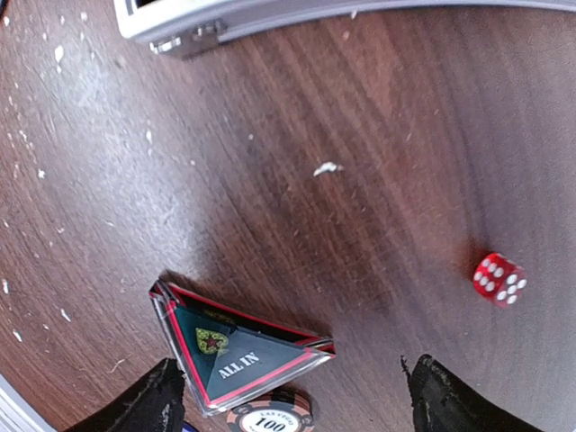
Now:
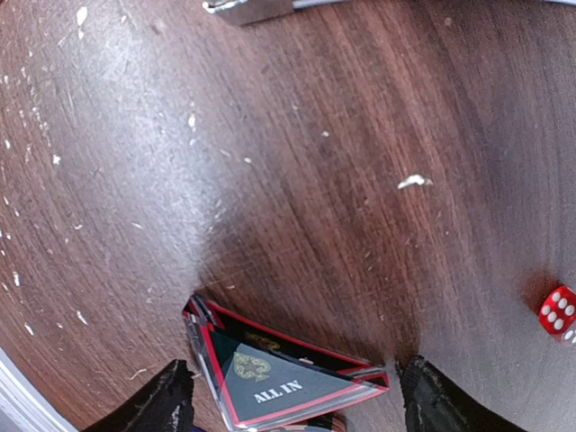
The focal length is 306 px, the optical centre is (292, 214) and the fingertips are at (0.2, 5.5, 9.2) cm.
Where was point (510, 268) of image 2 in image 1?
[433, 238]
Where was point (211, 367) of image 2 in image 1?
[179, 346]
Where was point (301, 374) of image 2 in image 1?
[255, 344]
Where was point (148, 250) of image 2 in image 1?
[119, 244]
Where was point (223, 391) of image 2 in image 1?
[192, 369]
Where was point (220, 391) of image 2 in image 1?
[189, 370]
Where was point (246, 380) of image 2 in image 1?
[209, 355]
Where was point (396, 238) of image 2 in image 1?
[318, 217]
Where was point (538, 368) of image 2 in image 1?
[490, 336]
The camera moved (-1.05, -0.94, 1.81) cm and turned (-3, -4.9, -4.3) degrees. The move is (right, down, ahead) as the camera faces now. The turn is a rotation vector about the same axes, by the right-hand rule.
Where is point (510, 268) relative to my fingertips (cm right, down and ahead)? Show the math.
Same point in image 1: (433, 238)
Lens distortion: too large to triangulate
Estimated depth ≈ 7.6 cm
Right of the camera ≈ 6.7 cm
Down from the camera ≈ 1.7 cm
Offset = (right, down, depth) - fingertips = (6.7, 1.7, 7.6) - (0.2, 5.5, 9.2) = (6.5, -3.8, -1.6) cm
Is that point where the fingertips would close? no
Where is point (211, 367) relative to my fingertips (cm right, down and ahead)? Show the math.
Same point in image 1: (179, 346)
Lens distortion: significant, but it mostly cancels in the depth
Corrected for the turn = (179, 346) rotated by (3, 4.9, 4.3) degrees = (201, 317)
Parallax in y = 317 - 367 = -50 px
Pixels from centre = 317 - 214 = 103 px
Depth = (focal length × move down - pixels from centre × move ahead) / parallax = (306 × (-0.94) - 103 × 1.81) / (-50) = (-287.64 - 186.43) / (-50) = -474.07 / (-50) = 9.5 cm
Right of the camera ≈ -2.8 cm
Down from the camera ≈ 5.3 cm
Offset = (right, down, depth) - fingertips = (-2.8, 5.3, 9.5) - (0.2, 5.5, 9.2) = (-3.0, -0.2, 0.3) cm
Is that point where the fingertips would close? maybe
